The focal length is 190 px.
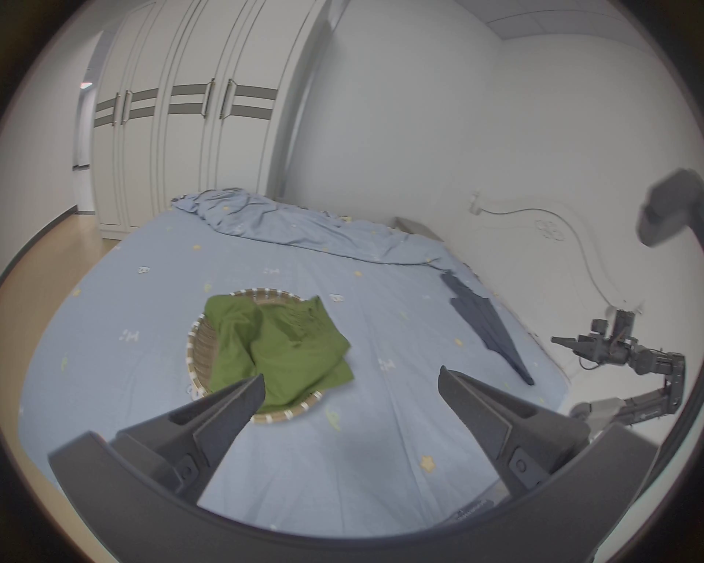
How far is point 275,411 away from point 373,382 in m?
0.233

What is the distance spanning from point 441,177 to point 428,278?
1.459m

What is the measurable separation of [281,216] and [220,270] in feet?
1.448

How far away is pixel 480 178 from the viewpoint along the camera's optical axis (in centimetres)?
129.9

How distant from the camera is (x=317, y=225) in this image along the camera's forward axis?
2.832ft

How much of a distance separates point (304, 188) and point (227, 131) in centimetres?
84.3

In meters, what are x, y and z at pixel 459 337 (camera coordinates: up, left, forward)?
(-0.205, -0.396, 0.628)

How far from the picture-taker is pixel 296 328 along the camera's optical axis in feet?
1.121

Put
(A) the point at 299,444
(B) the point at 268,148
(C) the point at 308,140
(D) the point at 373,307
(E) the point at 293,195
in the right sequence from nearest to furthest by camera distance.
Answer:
(A) the point at 299,444 → (D) the point at 373,307 → (B) the point at 268,148 → (C) the point at 308,140 → (E) the point at 293,195

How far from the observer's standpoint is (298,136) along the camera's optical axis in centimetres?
128.8

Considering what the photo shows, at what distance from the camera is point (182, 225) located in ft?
2.039

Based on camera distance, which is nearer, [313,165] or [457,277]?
[457,277]

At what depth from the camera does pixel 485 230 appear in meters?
1.236

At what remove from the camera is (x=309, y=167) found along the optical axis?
1478mm

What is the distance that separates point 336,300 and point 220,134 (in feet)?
3.894

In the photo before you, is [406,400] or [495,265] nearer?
[406,400]

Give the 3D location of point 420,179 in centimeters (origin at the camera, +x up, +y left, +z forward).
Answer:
(103.5, -68.7, 172.0)

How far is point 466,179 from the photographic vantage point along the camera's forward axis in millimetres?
1445

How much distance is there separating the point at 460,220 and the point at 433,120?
997mm

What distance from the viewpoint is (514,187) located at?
3.298 feet

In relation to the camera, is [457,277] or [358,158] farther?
[358,158]

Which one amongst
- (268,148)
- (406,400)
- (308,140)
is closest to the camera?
(406,400)

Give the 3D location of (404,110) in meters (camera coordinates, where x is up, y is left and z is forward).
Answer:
(1.501, -0.460, 1.278)
